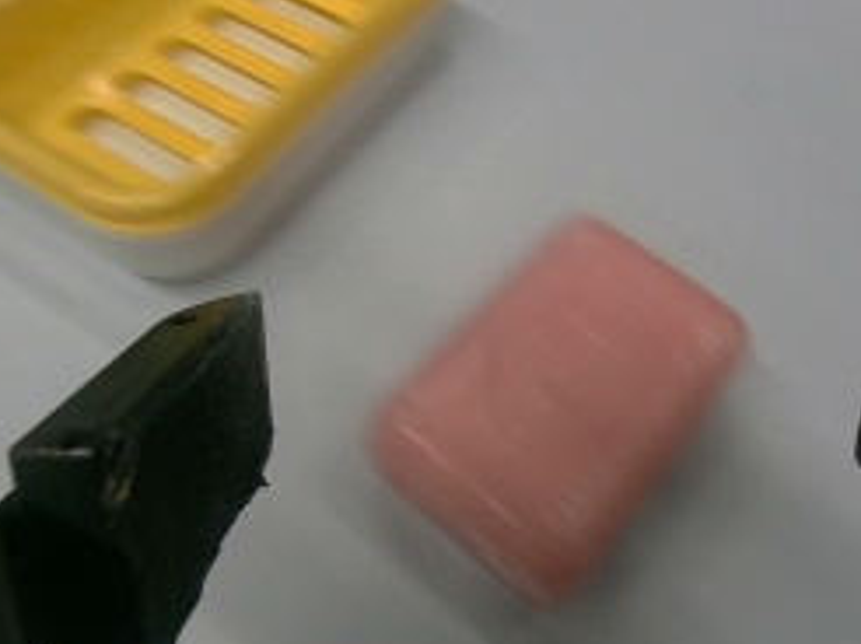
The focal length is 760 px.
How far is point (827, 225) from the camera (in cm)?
22.0
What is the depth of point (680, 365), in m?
0.161
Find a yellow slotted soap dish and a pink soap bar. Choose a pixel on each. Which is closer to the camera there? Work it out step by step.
Yellow slotted soap dish: pixel (152, 71), depth ≈ 21.9 cm
Pink soap bar: pixel (533, 432), depth ≈ 15.1 cm
Depths: 15.1 < 21.9
Closer to the camera: pink soap bar
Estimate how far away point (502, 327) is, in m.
0.164
